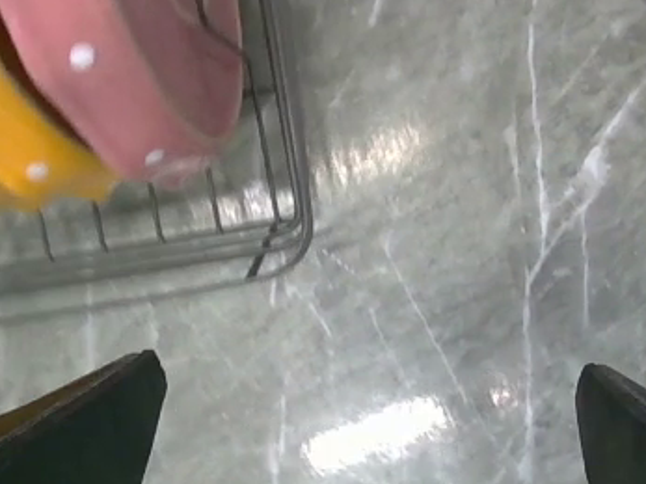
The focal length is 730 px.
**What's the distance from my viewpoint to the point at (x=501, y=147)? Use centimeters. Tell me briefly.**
Looks like 36.1 centimeters.

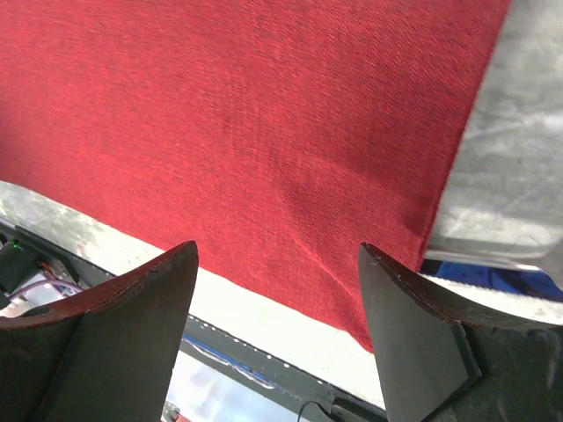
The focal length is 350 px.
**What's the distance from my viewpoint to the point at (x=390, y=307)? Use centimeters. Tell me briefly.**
Looks like 10.4 centimeters.

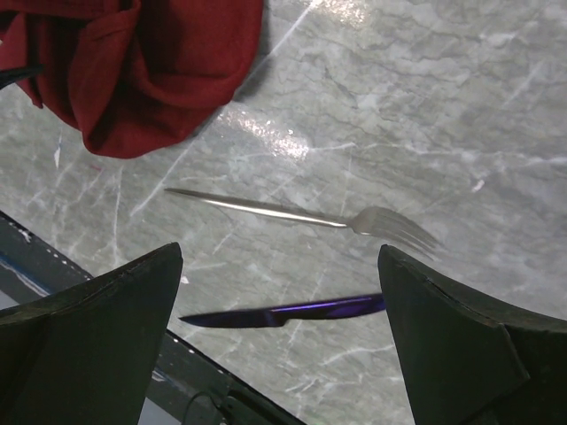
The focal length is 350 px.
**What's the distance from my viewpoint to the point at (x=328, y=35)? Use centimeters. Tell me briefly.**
Looks like 22.1 centimeters.

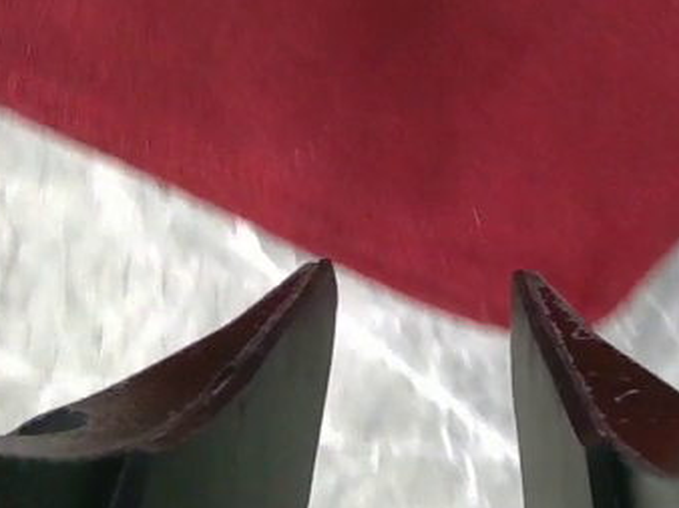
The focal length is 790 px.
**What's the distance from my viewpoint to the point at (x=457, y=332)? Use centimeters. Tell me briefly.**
Looks like 21.7 centimeters.

